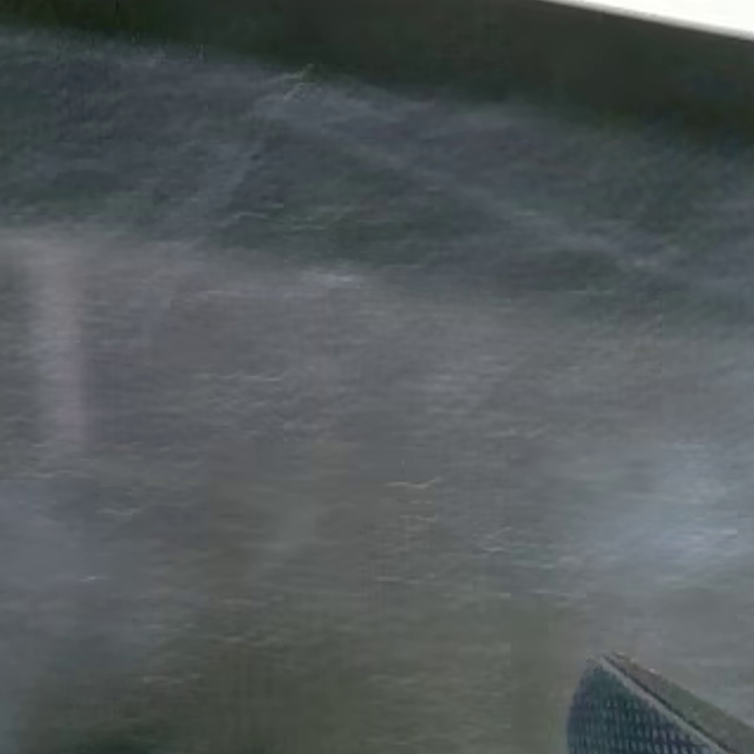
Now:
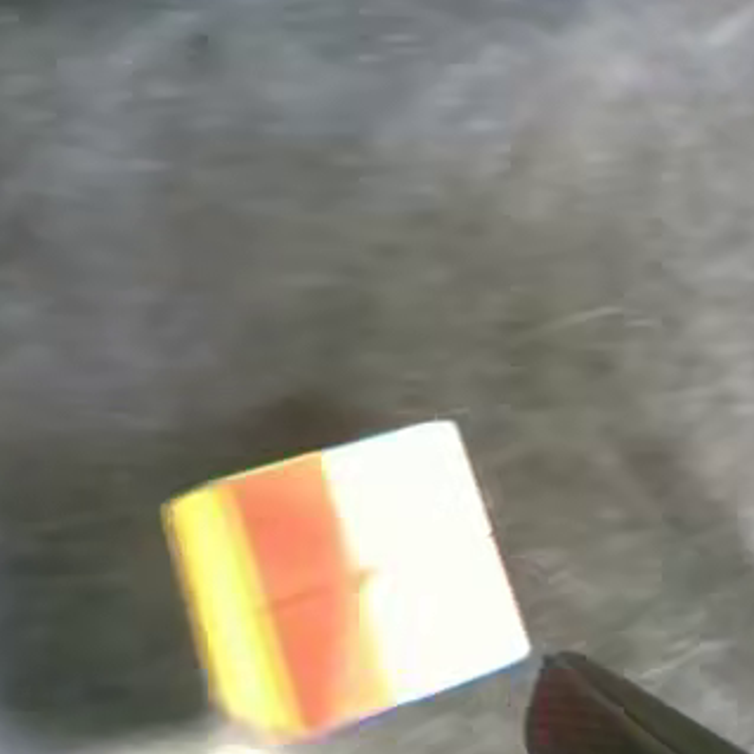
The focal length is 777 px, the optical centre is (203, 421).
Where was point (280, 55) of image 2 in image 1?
out of view
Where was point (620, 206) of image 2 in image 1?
out of view
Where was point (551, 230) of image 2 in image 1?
out of view
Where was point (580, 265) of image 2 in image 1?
out of view
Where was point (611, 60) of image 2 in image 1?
out of view
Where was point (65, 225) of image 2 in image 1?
out of view
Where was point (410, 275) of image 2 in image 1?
out of view
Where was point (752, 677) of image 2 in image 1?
out of view
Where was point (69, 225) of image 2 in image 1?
out of view
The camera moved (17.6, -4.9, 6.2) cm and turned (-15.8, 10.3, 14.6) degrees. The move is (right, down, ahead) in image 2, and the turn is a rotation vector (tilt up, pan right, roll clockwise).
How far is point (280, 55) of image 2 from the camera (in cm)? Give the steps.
Same point in image 1: out of view, so can't triangulate
Depth ≈ 23.1 cm
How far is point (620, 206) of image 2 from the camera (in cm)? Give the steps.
Same point in image 1: out of view, so can't triangulate
Depth ≈ 24.5 cm
